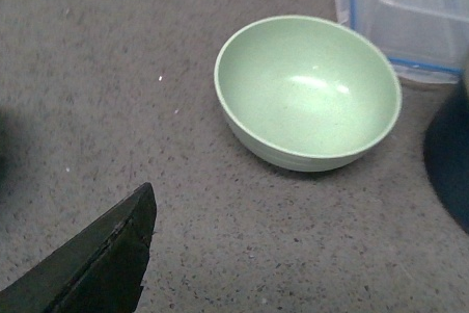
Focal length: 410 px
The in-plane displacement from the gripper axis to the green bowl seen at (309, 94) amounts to 1.4 cm to the right and 10.5 cm down.
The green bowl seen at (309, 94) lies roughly 26.2 cm from the fingertips.
